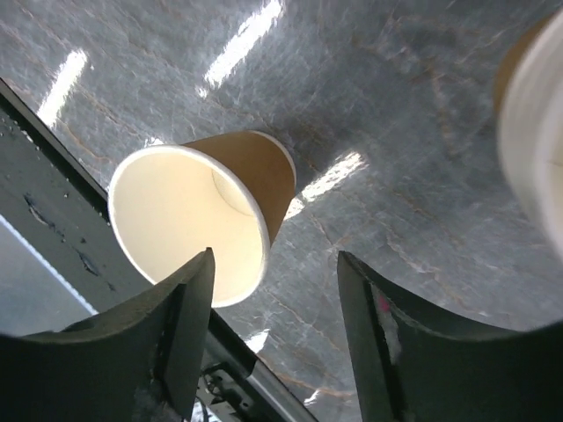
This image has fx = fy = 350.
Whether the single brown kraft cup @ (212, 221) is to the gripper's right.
no
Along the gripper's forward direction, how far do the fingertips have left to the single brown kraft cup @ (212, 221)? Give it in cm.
6.7
